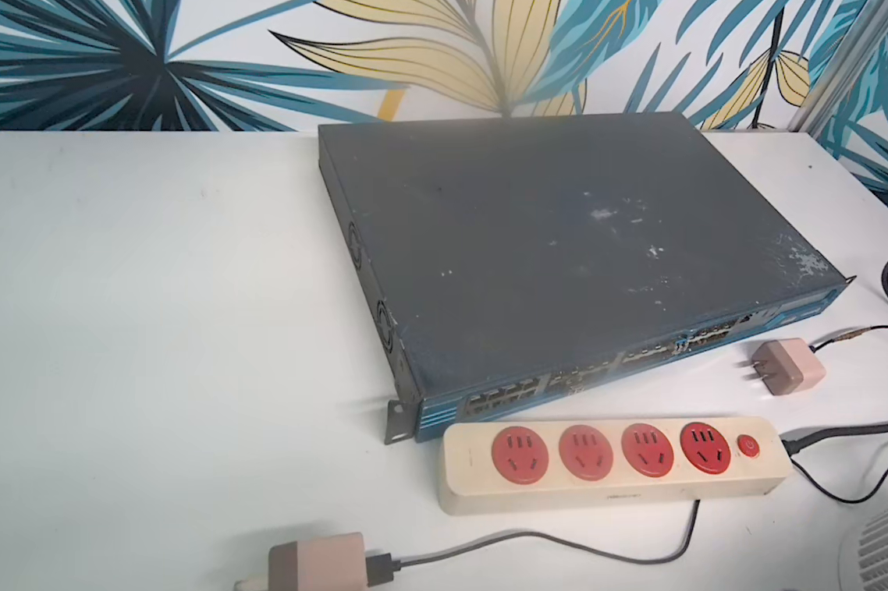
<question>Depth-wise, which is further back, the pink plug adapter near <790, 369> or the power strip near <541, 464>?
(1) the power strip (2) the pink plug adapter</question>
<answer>(2) the pink plug adapter</answer>
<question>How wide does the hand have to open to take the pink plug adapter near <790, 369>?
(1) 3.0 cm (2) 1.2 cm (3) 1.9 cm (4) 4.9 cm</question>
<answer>(4) 4.9 cm</answer>
